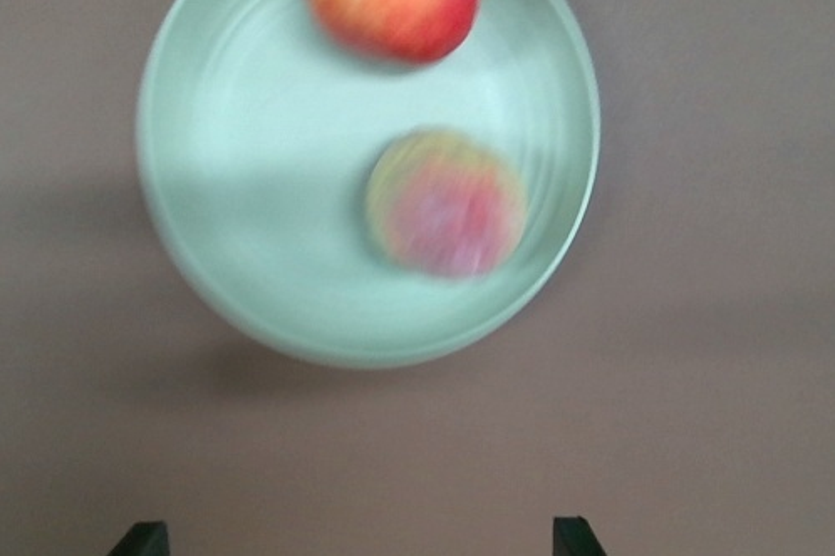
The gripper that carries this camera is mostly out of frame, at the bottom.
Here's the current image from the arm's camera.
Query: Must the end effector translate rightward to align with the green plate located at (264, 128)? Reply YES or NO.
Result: NO
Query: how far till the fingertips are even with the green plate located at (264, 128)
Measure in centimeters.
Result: 19.1
